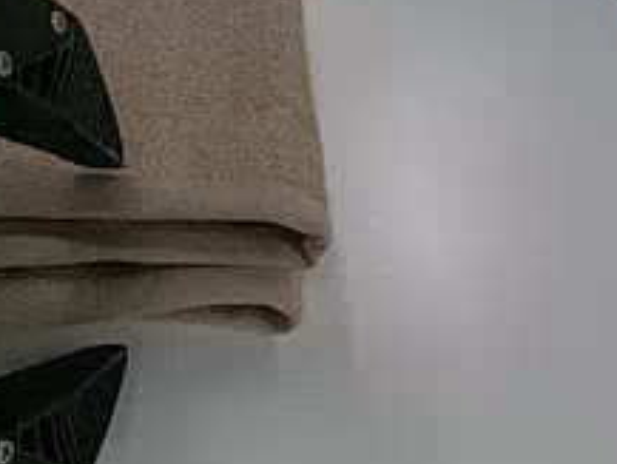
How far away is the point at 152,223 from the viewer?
0.208 m

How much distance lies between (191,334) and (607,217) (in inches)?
9.92

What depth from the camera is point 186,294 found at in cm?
21.4

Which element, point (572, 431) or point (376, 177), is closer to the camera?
point (572, 431)

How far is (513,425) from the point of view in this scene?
0.251 meters

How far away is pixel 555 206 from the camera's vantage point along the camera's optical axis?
338 mm

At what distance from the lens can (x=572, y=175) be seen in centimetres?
35.8

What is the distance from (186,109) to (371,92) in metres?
0.126

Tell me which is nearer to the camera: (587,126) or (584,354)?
(584,354)

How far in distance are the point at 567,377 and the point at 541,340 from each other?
20 mm

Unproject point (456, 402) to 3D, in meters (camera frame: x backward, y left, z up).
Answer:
(-0.247, -0.061, -0.070)

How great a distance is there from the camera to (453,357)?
0.850 feet

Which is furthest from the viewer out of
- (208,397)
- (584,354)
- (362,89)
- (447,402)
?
(362,89)

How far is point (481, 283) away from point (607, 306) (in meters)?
0.077

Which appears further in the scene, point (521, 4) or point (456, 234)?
point (521, 4)

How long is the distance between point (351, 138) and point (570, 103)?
179 millimetres

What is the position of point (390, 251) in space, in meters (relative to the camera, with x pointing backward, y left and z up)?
(-0.278, -0.038, -0.009)

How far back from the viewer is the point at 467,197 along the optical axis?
31.6 cm

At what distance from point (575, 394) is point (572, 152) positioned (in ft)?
0.537

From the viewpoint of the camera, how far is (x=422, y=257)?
284 mm

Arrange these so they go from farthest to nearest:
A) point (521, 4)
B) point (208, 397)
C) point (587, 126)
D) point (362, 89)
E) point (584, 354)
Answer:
point (521, 4), point (587, 126), point (362, 89), point (584, 354), point (208, 397)

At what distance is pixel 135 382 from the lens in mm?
207

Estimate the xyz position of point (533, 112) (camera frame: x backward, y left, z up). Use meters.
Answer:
(-0.378, -0.140, 0.074)
